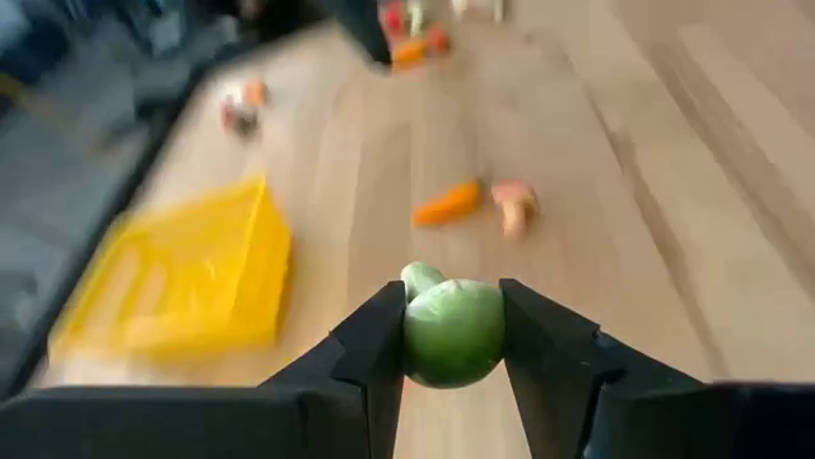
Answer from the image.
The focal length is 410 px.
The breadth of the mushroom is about 0.023 metres.
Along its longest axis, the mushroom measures 0.034 metres.
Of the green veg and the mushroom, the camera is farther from the mushroom.
